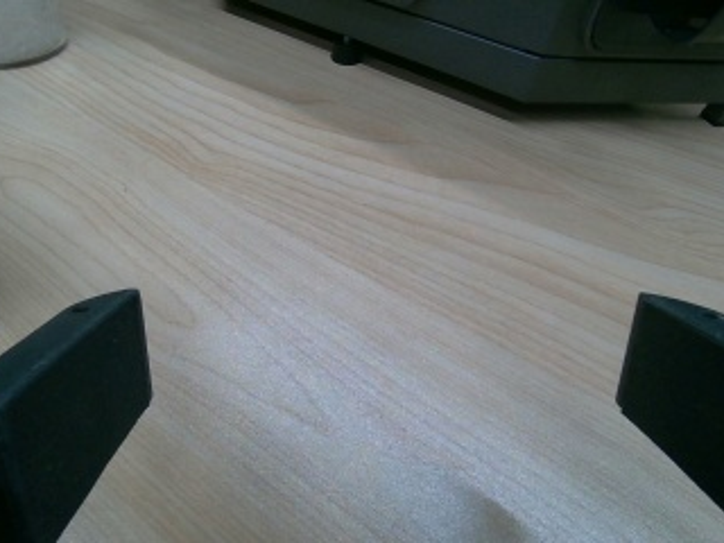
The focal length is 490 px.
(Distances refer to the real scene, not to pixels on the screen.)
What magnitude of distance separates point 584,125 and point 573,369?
0.157 metres

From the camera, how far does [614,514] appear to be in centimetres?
12.7

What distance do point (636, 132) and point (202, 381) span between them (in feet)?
0.809

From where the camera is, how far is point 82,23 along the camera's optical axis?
31.8 centimetres

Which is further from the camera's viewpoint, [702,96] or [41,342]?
[702,96]

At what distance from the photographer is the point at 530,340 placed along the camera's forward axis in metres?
0.164

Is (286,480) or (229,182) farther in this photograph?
(229,182)

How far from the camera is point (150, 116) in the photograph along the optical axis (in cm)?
24.2

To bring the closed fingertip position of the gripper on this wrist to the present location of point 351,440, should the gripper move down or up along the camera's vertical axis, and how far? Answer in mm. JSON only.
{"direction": "down", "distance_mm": 39}

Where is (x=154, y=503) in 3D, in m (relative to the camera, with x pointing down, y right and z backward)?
(0.057, -0.050, -0.117)

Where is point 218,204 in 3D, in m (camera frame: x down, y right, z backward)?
(-0.027, -0.059, -0.197)

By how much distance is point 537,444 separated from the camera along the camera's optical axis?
139 mm

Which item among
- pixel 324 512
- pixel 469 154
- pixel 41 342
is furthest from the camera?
pixel 469 154

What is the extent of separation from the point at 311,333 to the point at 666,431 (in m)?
0.100

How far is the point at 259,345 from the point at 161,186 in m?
0.093

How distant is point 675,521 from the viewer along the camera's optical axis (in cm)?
12.7

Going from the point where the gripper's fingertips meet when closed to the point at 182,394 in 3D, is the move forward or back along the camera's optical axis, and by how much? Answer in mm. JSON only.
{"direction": "forward", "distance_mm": 25}

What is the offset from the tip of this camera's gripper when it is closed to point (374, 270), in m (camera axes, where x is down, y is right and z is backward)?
(-0.007, 0.001, -0.067)

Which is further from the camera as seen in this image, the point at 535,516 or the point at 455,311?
the point at 455,311

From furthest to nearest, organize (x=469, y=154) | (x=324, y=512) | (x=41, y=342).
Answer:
(x=469, y=154) → (x=324, y=512) → (x=41, y=342)

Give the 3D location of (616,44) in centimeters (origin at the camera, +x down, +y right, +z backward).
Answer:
(-10.1, 11.3, -22.3)

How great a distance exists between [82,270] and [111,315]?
105 millimetres

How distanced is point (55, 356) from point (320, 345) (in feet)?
0.313

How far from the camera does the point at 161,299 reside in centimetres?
16.1

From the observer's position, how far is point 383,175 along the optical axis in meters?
0.220

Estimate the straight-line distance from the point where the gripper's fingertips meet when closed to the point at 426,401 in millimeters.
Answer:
48

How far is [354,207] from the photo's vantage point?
0.204 metres
